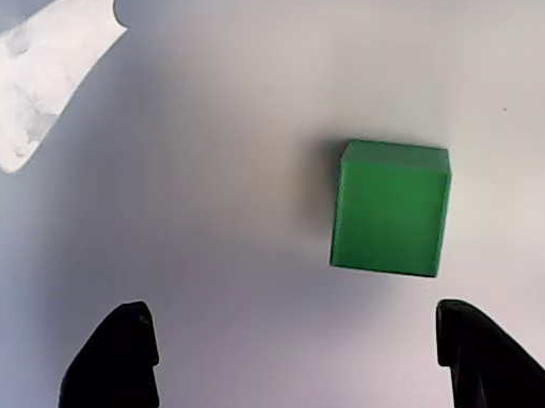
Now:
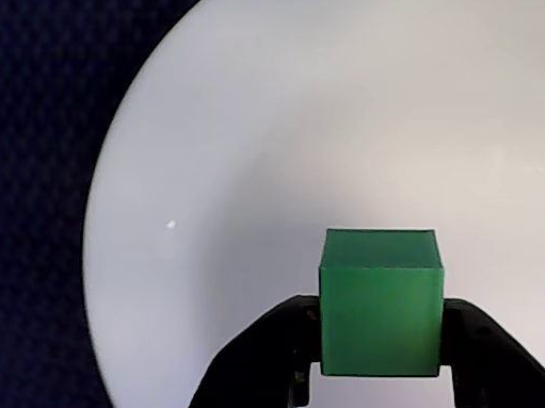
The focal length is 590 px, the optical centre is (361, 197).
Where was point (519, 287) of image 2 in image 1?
[532, 287]
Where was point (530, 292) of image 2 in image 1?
[542, 297]
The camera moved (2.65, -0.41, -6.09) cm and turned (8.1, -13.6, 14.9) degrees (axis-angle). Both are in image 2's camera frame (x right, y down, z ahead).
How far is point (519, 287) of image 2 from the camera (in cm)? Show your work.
In image 1: (532, 287)
Lens distortion: too large to triangulate
Depth by eye ≈ 17.6 cm
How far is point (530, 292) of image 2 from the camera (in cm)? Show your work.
In image 1: (542, 297)
Lens distortion: too large to triangulate
Depth by eye ≈ 17.6 cm
